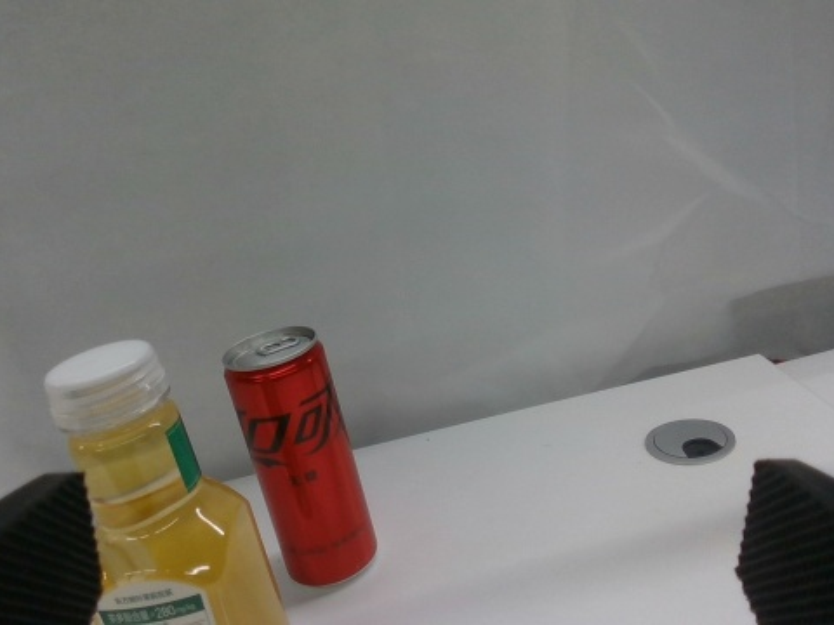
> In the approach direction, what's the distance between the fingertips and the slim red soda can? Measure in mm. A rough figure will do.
Roughly 276 millimetres.
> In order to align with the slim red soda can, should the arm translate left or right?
Left.
